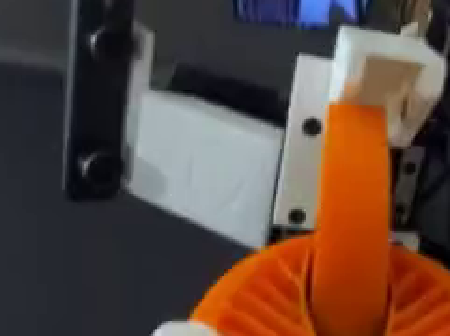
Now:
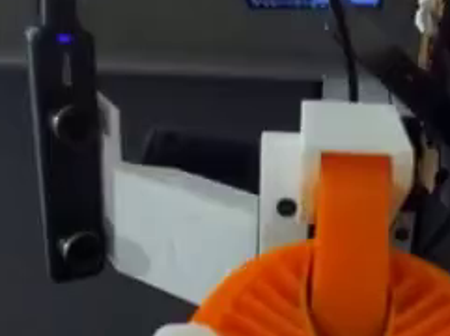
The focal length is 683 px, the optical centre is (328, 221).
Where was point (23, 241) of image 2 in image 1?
out of view
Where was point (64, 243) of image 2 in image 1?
[83, 161]
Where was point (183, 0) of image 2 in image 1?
[168, 9]
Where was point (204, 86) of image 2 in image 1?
hidden
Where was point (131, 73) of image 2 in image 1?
hidden
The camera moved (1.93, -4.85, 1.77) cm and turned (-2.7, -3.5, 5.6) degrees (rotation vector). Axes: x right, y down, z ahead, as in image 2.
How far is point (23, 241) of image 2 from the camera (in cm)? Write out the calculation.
Same point in image 1: out of view, so can't triangulate
Depth by eye ≈ 281.7 cm
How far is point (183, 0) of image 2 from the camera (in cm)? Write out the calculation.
Same point in image 1: (168, 9)
Lens distortion: small
Corrected for the turn = (168, 9) rotated by (2.7, 3.5, -5.6) degrees = (188, -9)
Parallax in y = -9 − 0 = -9 px, too small to triangulate
Depth by eye ≈ 341.2 cm
